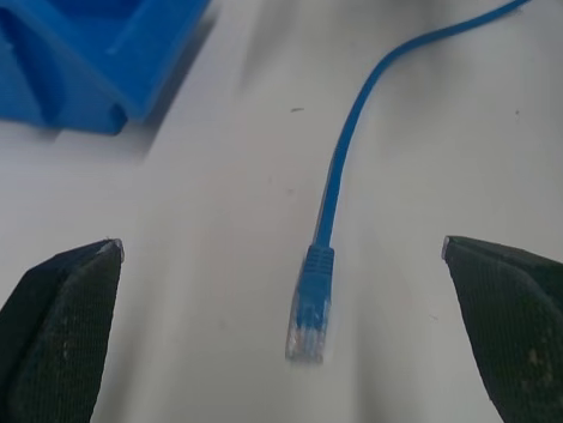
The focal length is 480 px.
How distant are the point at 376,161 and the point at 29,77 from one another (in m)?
0.157

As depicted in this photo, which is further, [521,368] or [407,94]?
[407,94]

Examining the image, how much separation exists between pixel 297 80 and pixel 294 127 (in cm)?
3.5

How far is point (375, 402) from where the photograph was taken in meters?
0.152

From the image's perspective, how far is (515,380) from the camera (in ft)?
0.261

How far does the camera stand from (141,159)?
0.216 m

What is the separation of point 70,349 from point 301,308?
107mm

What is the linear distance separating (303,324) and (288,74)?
0.139 metres

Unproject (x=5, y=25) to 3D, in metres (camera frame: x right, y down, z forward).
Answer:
(-0.108, -0.073, 0.176)

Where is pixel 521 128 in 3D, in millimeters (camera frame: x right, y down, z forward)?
(110, -38, 224)

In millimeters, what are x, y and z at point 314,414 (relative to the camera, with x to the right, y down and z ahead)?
(10, 64, 150)

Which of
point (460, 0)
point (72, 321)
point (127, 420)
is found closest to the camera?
point (72, 321)

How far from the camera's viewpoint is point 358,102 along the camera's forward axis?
0.234 meters

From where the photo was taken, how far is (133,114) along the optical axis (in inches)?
8.03

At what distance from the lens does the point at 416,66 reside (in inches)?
9.88

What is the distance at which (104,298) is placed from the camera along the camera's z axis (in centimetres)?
8.9

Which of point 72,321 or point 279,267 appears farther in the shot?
point 279,267

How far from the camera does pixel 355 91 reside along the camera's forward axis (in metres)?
0.239

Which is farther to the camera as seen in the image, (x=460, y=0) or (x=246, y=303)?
(x=460, y=0)

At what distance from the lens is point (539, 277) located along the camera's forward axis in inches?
3.03

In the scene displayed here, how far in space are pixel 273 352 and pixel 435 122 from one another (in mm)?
133

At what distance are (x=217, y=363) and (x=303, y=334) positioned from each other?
0.031 meters

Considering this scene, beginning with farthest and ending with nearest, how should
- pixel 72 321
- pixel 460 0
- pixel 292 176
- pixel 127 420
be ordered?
1. pixel 460 0
2. pixel 292 176
3. pixel 127 420
4. pixel 72 321
